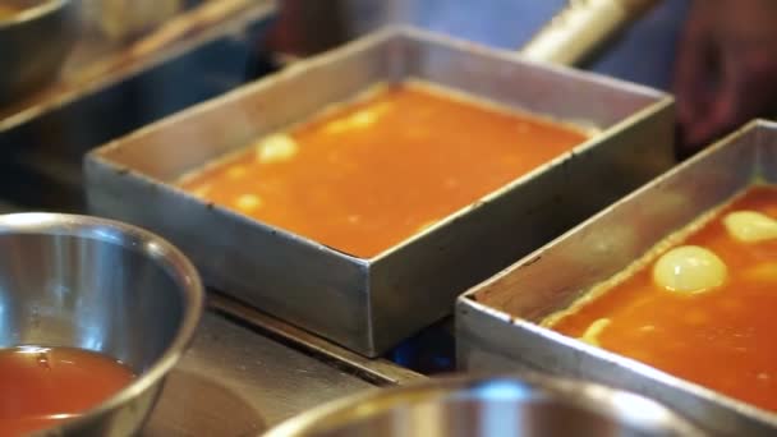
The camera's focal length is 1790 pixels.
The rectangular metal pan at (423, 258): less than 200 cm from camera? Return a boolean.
true

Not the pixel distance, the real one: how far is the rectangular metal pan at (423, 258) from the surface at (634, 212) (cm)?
Around 10.9 cm.

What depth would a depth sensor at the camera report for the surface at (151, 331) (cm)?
82.4 cm, roughly.

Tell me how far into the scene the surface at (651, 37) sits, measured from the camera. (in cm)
Roughly 119.9 cm.

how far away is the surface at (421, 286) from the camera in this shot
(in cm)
It's 86.8 cm away.

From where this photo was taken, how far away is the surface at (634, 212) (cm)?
It's roughly 88.3 cm from the lens.

